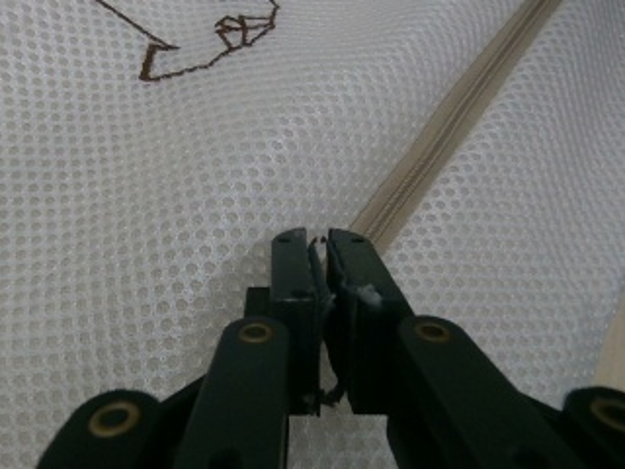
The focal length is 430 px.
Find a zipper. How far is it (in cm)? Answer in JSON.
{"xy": [446, 137], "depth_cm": 14.2}
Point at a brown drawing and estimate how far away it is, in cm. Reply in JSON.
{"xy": [209, 45], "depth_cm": 16.6}
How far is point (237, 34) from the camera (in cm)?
16.9
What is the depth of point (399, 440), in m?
0.07
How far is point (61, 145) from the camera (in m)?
0.14
